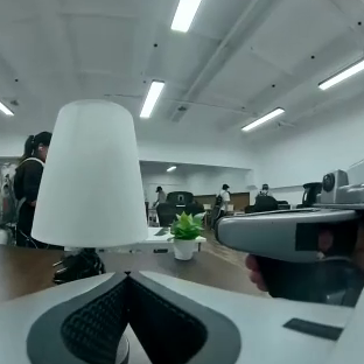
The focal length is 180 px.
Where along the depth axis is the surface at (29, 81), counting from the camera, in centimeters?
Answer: Depth: 261.6 centimeters.
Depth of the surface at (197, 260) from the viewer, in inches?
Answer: The surface at (197, 260) sits about 31.7 inches away.
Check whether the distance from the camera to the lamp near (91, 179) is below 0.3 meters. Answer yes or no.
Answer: Yes.
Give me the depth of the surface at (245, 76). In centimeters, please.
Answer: That's 343.3 centimeters.
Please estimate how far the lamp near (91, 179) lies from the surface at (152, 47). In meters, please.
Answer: About 3.370 meters.
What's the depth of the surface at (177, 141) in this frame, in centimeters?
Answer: 526.9 centimeters or so.
